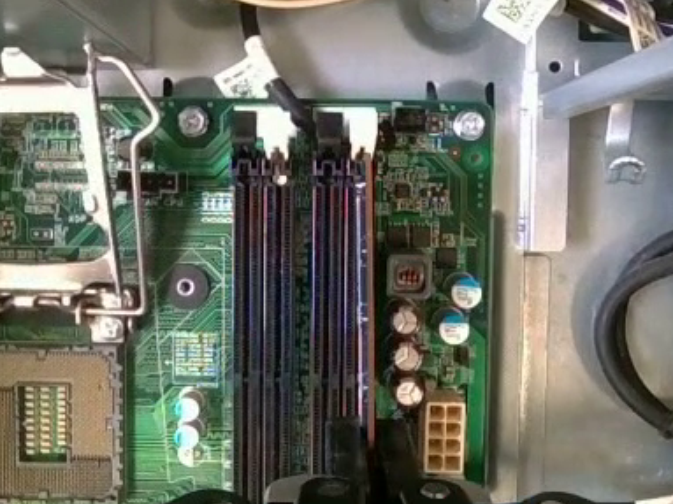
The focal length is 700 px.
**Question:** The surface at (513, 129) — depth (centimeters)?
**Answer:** Its depth is about 19.1 cm.

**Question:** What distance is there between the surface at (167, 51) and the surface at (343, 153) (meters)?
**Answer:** 0.059 m or so.

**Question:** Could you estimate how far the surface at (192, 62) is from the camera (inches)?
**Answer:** The depth is 7.4 in.

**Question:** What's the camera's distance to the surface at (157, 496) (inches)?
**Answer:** Roughly 7.4 in from the viewpoint.

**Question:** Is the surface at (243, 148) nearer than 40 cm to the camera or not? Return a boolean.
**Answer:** True

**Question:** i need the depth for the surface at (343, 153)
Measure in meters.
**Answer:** Roughly 0.170 m.

